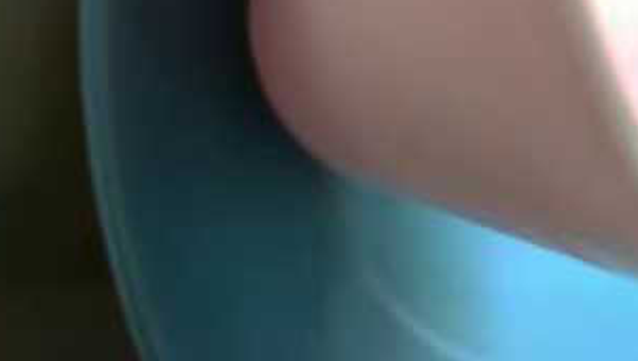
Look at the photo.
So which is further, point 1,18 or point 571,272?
Between point 1,18 and point 571,272, the object deeper in the scene is point 571,272.
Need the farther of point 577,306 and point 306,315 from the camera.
When point 577,306 and point 306,315 are compared by camera distance, the farther is point 577,306.
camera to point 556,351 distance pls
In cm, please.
The photo places point 556,351 at a depth of 14.5 centimeters.
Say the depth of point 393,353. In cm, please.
Point 393,353 sits 12.5 centimeters from the camera.
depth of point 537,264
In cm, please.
From where the picture was taken, point 537,264 is about 14.1 centimeters away.
